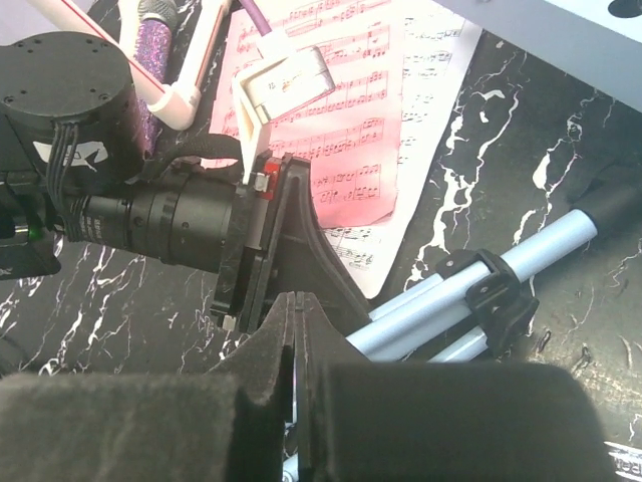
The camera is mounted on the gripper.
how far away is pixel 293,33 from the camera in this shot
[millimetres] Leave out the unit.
463

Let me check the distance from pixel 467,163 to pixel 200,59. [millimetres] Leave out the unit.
327

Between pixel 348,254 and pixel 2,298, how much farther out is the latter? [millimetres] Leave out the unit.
192

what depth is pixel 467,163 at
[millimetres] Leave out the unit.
328

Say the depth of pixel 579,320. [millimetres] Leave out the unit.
260

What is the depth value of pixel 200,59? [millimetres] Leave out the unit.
486

